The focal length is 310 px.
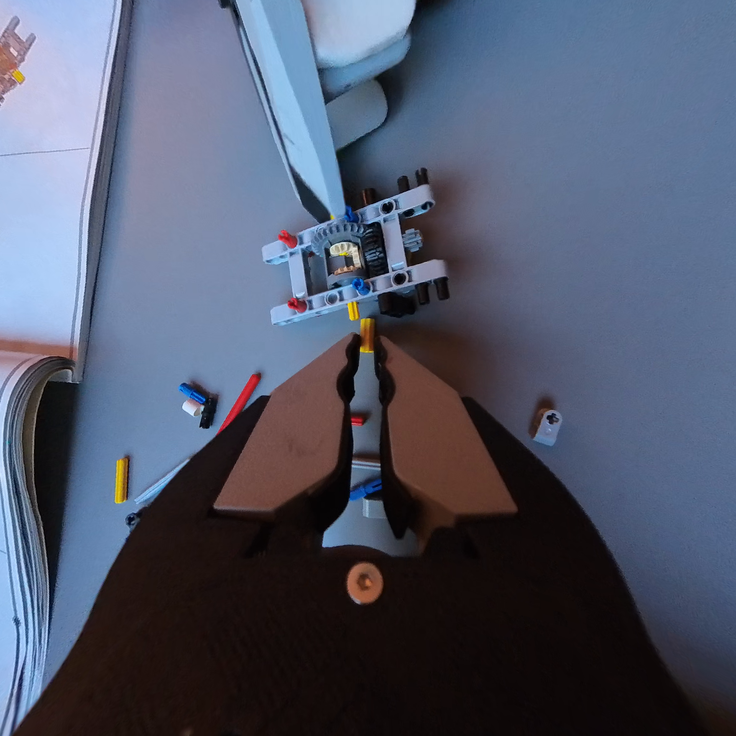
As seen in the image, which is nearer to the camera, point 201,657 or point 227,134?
point 201,657

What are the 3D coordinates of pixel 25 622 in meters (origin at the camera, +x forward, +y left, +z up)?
(0.165, 0.183, -0.136)

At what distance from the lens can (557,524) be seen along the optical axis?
0.062 metres

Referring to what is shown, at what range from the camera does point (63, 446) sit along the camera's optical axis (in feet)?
0.587

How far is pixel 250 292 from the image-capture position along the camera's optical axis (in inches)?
6.62

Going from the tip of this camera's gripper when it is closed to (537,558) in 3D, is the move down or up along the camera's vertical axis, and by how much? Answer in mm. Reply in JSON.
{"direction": "down", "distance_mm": 50}

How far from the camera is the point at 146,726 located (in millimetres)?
37

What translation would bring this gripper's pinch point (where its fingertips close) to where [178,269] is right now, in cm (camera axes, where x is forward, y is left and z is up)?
(2.4, 10.8, 4.1)

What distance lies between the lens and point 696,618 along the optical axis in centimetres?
12.4

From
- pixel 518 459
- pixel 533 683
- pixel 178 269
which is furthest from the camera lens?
pixel 178 269

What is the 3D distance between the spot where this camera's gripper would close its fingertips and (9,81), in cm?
29.4

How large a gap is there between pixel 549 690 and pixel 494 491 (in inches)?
1.26

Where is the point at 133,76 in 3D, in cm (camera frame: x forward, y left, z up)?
(19.1, 14.6, 18.1)

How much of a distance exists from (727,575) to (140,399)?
285 millimetres

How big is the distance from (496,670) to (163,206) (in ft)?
0.781

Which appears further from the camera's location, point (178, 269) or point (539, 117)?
point (178, 269)

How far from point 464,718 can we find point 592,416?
0.134 meters

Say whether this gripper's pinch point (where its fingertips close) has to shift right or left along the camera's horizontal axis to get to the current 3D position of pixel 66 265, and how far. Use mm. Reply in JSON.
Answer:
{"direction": "left", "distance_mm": 177}

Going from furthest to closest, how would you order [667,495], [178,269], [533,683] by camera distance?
[178,269] > [667,495] > [533,683]

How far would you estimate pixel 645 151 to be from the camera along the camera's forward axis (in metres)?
0.141

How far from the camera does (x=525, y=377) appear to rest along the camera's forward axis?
0.142 m

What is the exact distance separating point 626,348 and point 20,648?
0.344 metres

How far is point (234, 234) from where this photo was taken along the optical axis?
172mm

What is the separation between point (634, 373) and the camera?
135 mm

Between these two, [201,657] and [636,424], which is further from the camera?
[636,424]

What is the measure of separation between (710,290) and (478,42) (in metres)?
0.163

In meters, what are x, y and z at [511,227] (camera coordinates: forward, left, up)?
(0.149, -0.069, 0.068)
